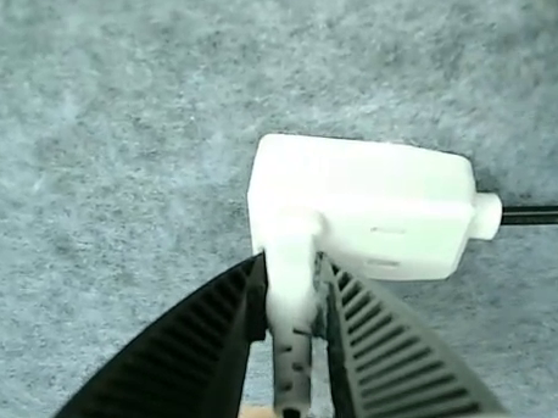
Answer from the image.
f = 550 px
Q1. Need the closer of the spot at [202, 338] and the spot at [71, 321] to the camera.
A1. The spot at [202, 338].

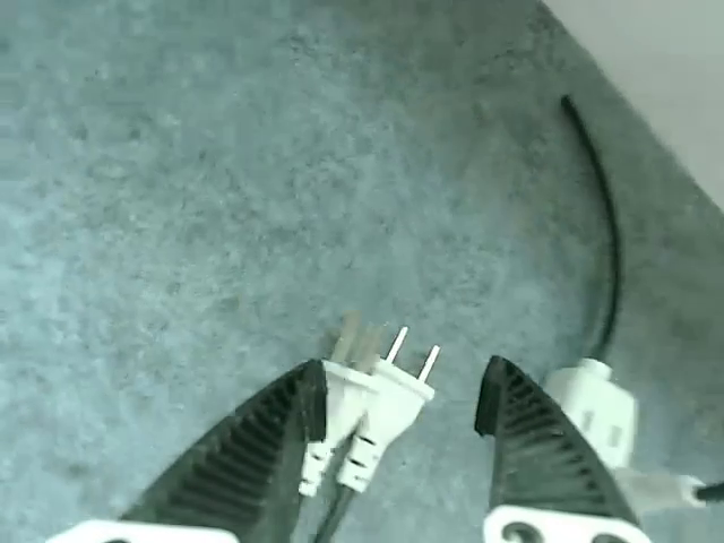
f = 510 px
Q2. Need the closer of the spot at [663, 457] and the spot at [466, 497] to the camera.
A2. The spot at [466, 497].

